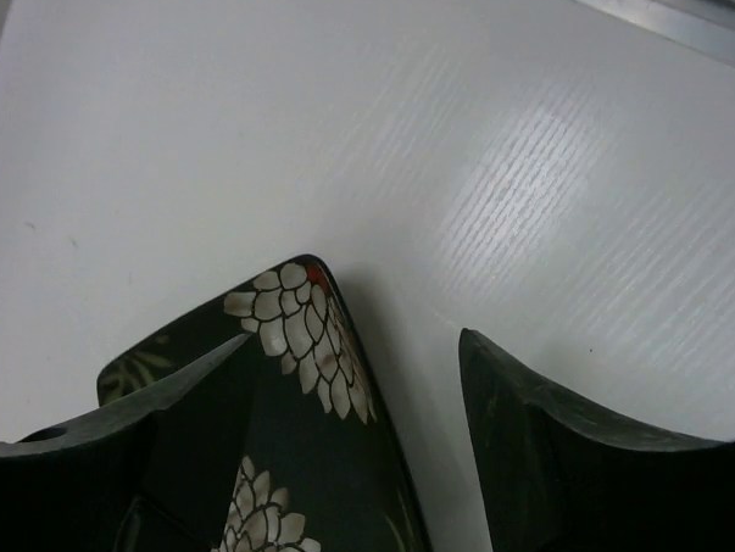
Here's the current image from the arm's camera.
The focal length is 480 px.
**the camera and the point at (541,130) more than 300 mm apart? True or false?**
false

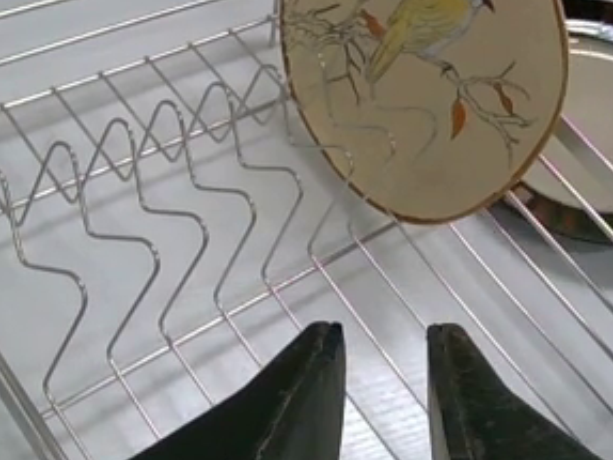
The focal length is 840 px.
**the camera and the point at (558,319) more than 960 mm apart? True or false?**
false

